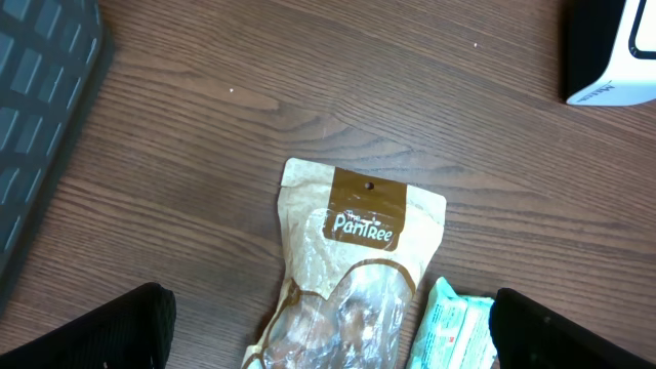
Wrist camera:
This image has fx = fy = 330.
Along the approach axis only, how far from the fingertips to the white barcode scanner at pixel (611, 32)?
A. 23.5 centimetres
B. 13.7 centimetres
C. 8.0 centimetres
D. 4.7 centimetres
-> A
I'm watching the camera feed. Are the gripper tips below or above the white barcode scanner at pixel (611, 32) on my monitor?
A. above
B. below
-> B
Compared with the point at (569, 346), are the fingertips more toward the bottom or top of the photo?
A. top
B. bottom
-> A
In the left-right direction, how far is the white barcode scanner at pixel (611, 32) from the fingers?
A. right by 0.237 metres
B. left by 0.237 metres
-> A
